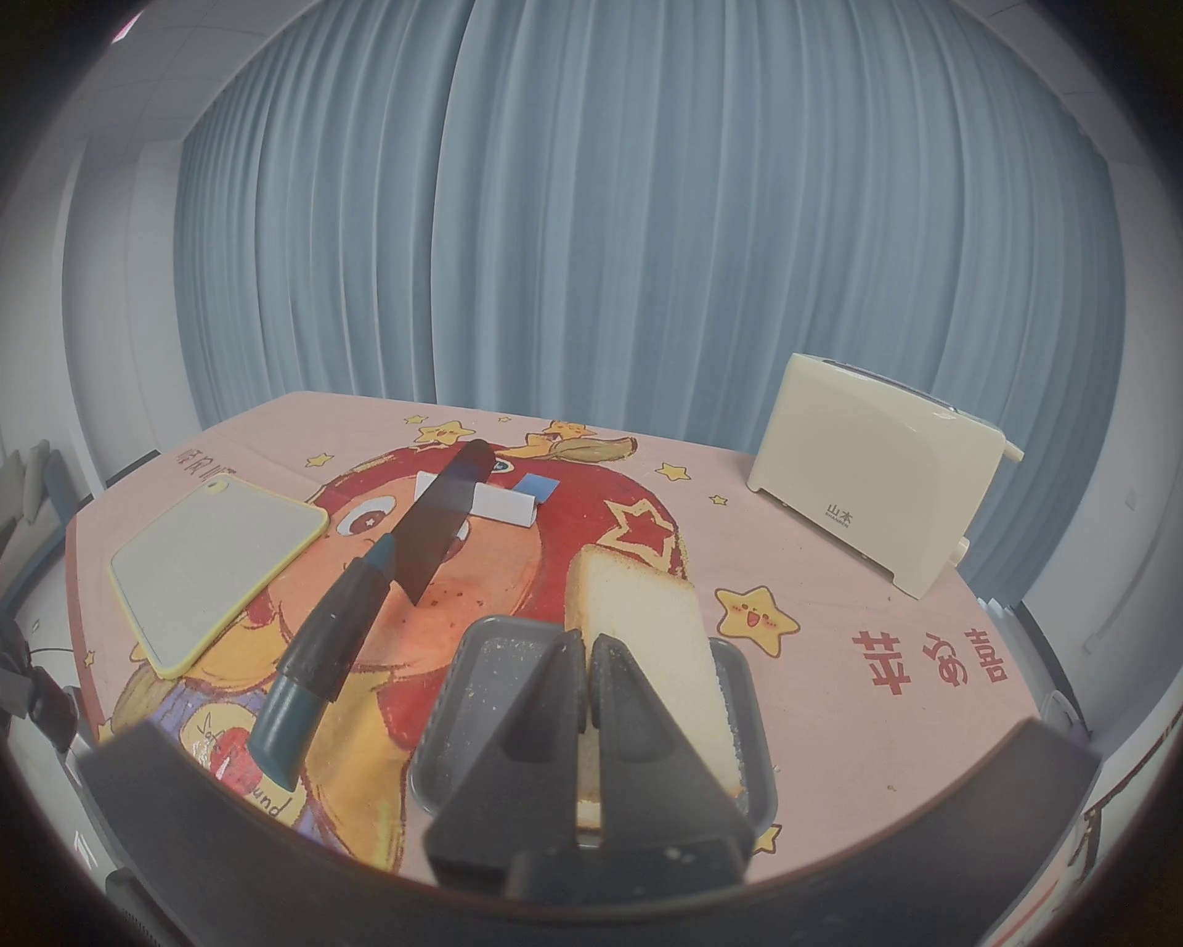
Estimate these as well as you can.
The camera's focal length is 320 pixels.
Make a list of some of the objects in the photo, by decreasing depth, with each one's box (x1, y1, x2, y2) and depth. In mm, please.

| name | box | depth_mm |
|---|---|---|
| dark gray tray | [409, 616, 778, 834] | 153 |
| white bread slice | [564, 545, 741, 829] | 104 |

